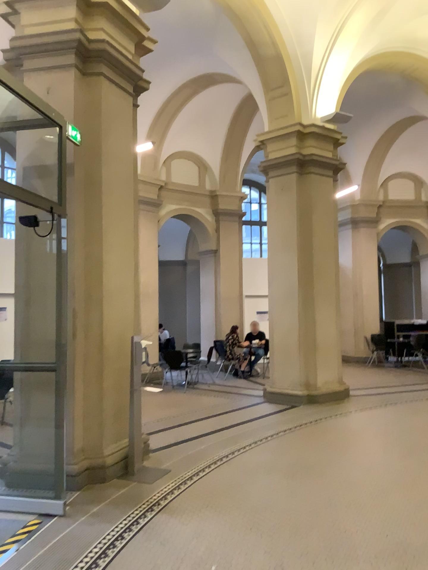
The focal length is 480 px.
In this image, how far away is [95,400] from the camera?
4.65 m

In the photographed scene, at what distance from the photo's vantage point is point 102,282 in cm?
479

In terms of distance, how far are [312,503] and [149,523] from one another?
1.31 metres

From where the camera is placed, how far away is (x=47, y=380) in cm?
448

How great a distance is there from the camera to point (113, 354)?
15.8 feet

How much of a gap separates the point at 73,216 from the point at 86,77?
4.59 ft

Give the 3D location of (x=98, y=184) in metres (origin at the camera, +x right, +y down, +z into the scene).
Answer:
(-1.18, -1.00, 4.82)

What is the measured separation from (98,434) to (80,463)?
314 millimetres

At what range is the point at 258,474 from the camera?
449 cm

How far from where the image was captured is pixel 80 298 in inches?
181

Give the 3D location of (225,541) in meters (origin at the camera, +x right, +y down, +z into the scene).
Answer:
(0.07, 1.77, 3.26)

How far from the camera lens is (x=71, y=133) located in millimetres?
4457

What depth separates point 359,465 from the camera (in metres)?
4.67

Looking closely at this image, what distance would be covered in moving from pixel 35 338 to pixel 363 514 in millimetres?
3208

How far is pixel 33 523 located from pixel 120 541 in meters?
0.78

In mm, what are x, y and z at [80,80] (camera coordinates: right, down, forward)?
(-1308, -1976, 4625)

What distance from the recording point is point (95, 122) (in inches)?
190
